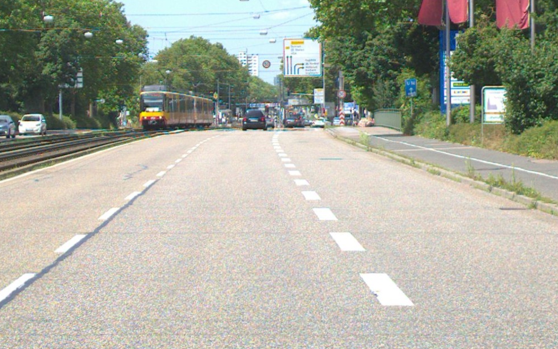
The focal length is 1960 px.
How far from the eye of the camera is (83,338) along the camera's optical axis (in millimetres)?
12491

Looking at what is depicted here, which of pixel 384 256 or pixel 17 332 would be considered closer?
pixel 17 332

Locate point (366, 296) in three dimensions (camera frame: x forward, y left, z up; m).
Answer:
(15.18, -0.68, -0.94)

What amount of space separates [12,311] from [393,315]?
2.73 m

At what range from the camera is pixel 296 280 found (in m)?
16.6

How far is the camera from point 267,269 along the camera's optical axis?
1752cm

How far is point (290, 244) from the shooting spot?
20.6 metres

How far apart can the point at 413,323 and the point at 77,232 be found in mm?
9491

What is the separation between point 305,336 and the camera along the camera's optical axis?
12.6 m

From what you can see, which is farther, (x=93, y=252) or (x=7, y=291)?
(x=93, y=252)

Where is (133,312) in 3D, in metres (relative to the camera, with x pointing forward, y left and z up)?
(14.08, 1.04, -0.98)

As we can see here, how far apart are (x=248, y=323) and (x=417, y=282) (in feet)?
11.3

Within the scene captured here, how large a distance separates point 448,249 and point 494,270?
7.39ft

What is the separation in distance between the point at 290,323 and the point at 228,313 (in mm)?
781

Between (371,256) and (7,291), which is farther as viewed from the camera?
(371,256)

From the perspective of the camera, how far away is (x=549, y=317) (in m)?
13.8

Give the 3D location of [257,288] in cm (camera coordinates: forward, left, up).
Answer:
(1576, 17, -91)

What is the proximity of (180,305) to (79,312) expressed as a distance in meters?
0.82

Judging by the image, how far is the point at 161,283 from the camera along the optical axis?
16.2 metres

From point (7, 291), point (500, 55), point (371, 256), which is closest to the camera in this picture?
point (7, 291)

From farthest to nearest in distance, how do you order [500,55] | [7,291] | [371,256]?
[500,55] → [371,256] → [7,291]

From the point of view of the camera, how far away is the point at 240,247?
2020cm

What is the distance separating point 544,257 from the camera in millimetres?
18994
